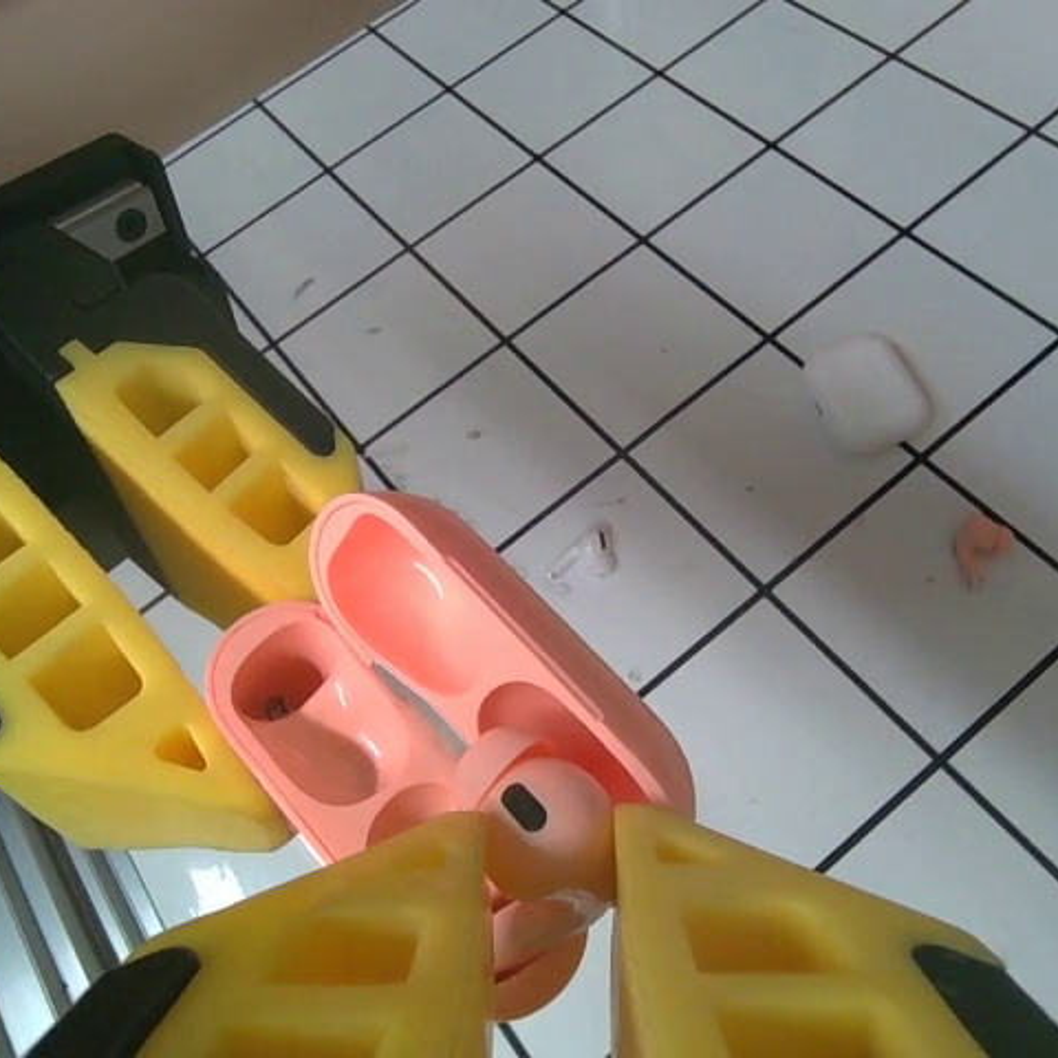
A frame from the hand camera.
To grasp the small white block seen at (869, 395), the gripper must open about 4.8cm.
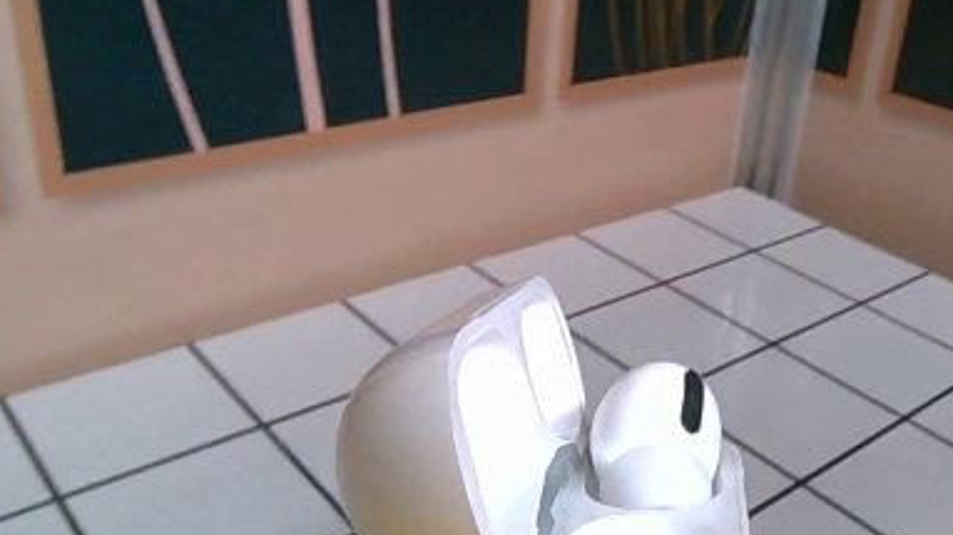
To grasp the earbud seen at (655, 421), the gripper must open about 1.5cm.
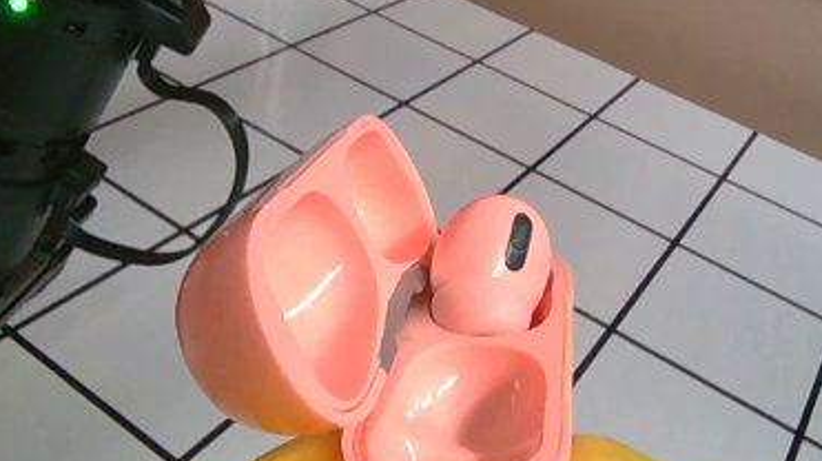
To grasp the pink earbud seen at (490, 267), the gripper must open about 1.6cm.
